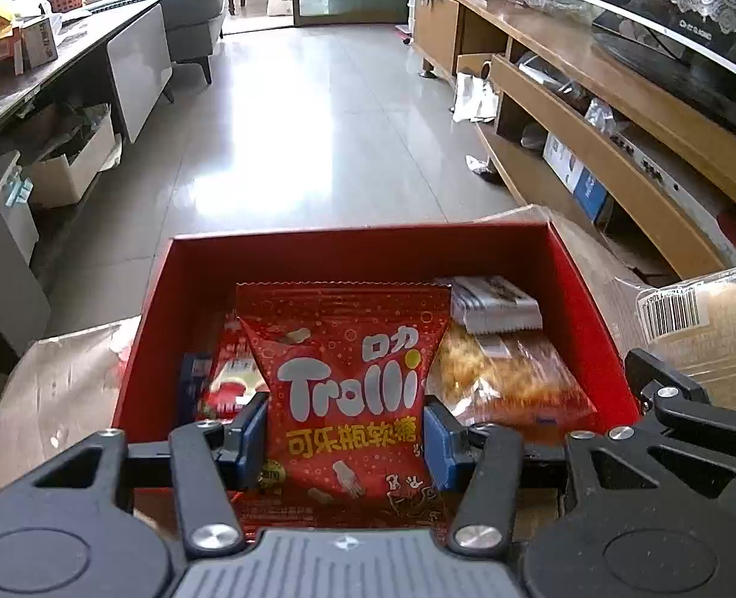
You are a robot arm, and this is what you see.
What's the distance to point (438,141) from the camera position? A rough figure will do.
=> It's roughly 1.10 metres from the lens.
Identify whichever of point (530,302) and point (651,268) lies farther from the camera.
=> Point (651,268), by depth.
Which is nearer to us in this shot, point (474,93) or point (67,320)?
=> Point (67,320) is closer to the camera.
